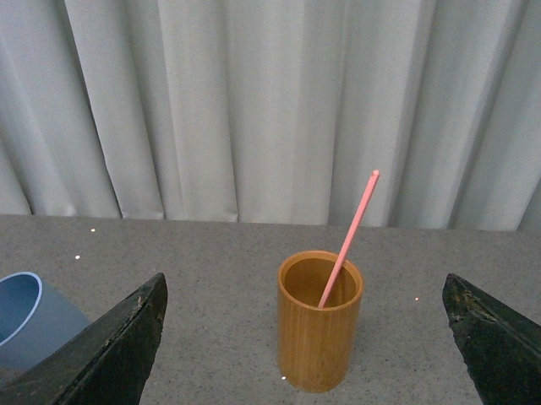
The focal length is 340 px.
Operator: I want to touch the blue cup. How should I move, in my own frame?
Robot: left 7.8 inches, down 5.8 inches, forward 4.4 inches
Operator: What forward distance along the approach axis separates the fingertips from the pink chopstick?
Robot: around 8.4 inches
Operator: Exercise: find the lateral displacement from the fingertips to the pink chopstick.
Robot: right 3.5 inches
